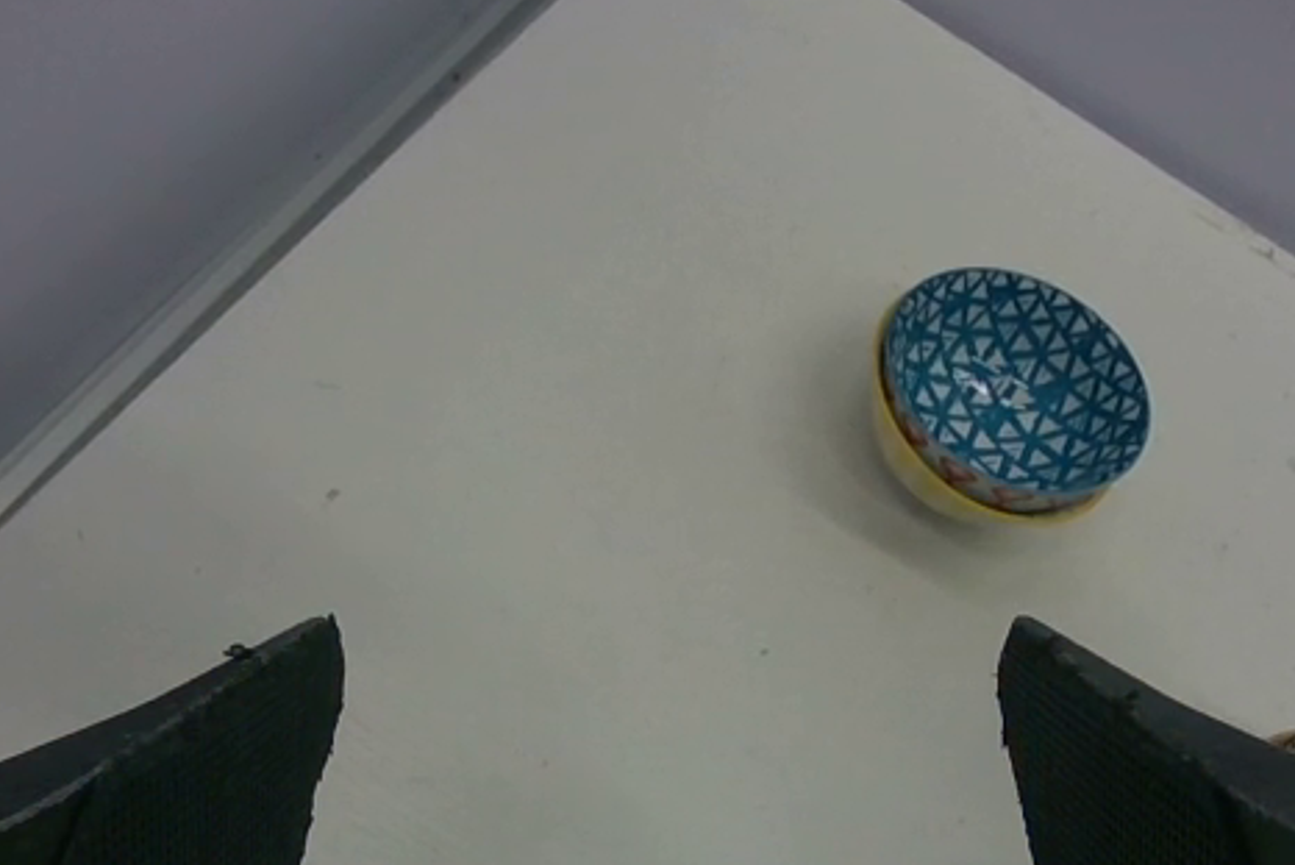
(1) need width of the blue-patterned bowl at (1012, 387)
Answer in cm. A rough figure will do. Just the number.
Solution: 12
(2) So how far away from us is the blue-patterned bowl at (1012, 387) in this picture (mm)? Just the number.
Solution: 504
